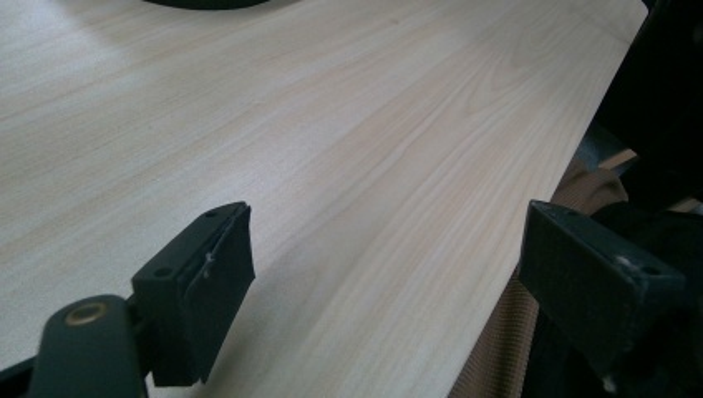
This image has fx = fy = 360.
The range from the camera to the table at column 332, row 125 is 7 in.
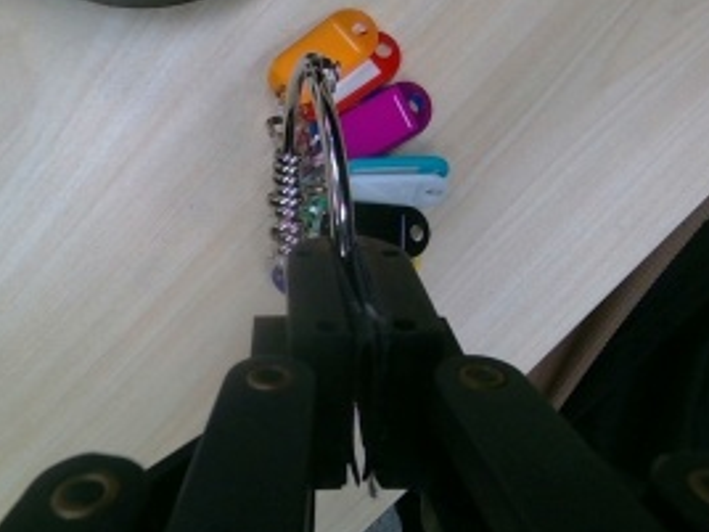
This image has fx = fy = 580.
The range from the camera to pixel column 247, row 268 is 9 in.
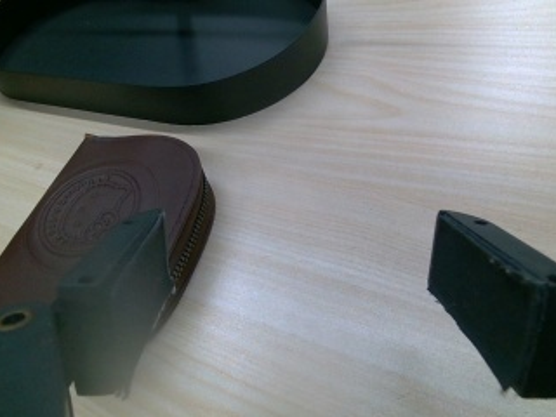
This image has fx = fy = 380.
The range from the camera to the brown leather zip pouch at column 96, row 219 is 7 in.
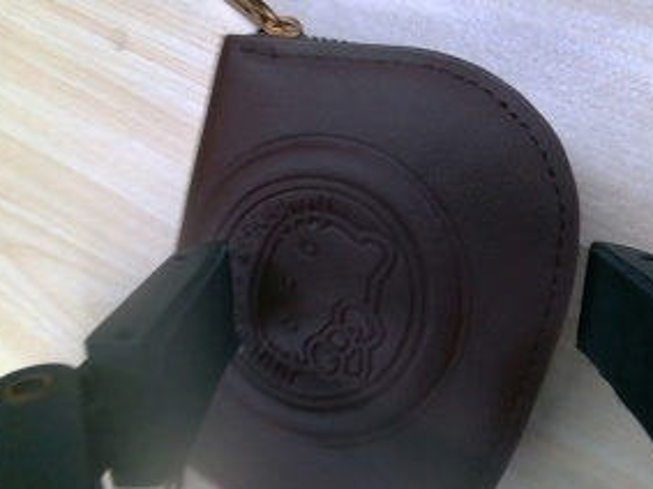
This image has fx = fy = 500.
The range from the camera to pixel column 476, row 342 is 4 in.
